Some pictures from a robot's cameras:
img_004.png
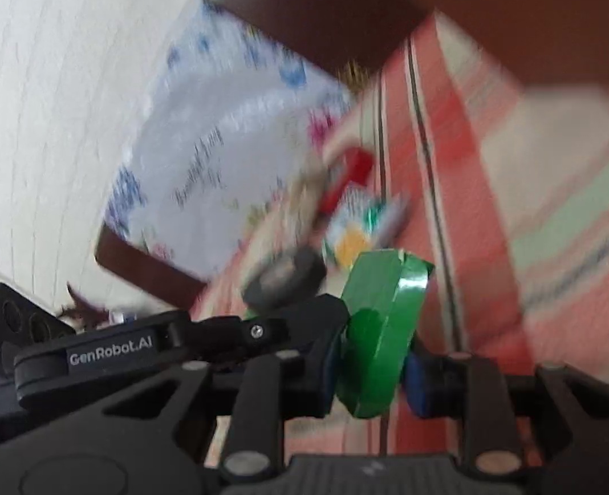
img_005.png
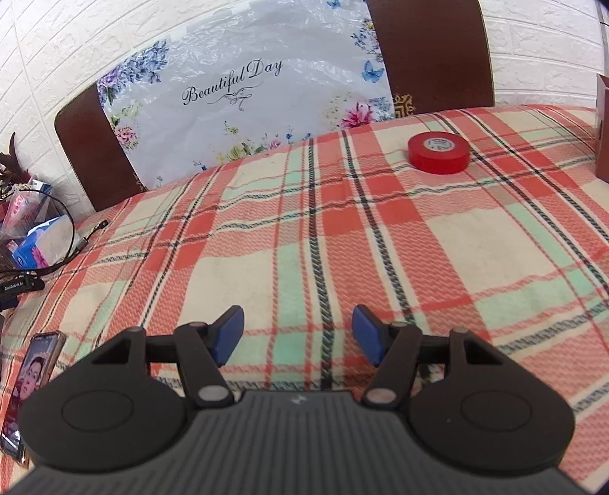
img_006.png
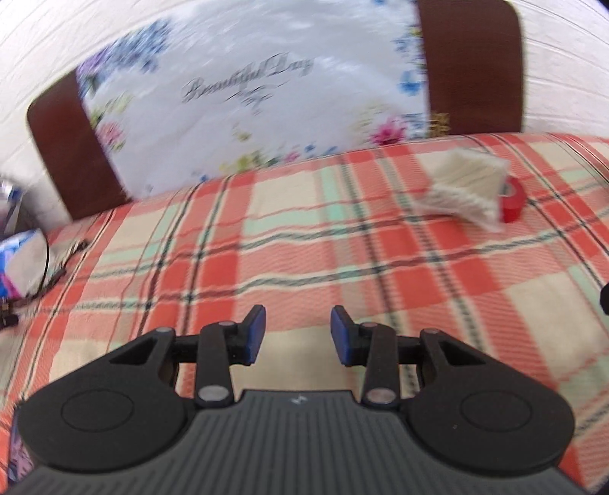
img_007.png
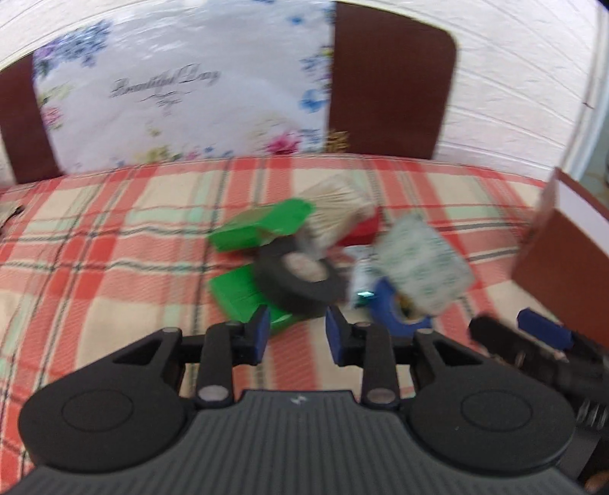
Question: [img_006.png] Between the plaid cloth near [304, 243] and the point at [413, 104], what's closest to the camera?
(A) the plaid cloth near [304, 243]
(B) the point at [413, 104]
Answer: (A)

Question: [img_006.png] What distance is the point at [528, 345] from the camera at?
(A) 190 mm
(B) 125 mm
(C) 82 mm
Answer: (B)

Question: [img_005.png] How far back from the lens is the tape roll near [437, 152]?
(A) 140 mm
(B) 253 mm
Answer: (B)

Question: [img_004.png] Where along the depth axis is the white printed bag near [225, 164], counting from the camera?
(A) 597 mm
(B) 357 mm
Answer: (A)

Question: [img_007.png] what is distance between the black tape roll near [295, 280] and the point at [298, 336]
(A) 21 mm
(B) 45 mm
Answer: (B)

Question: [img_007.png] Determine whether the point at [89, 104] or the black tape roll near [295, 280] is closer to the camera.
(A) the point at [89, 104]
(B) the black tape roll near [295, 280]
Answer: (B)

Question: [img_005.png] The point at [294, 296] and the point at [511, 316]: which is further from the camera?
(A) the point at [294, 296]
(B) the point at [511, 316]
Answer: (A)

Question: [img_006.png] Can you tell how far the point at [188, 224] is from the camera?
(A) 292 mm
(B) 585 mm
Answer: (A)

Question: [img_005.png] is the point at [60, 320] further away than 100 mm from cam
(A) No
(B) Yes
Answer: (B)

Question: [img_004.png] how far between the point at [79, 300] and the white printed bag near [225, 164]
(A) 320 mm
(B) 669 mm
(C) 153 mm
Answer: (B)

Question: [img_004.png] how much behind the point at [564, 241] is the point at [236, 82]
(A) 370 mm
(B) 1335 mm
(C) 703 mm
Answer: (A)

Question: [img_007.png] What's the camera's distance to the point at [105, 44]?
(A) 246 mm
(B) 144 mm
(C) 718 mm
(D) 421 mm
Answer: (A)

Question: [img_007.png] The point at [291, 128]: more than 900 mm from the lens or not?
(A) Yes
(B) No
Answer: (B)

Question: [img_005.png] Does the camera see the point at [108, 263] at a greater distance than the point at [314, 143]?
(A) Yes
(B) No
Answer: (B)

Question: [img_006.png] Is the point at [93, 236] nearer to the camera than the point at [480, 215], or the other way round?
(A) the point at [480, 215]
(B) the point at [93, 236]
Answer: (A)

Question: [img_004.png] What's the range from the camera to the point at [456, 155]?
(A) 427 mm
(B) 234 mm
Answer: (B)

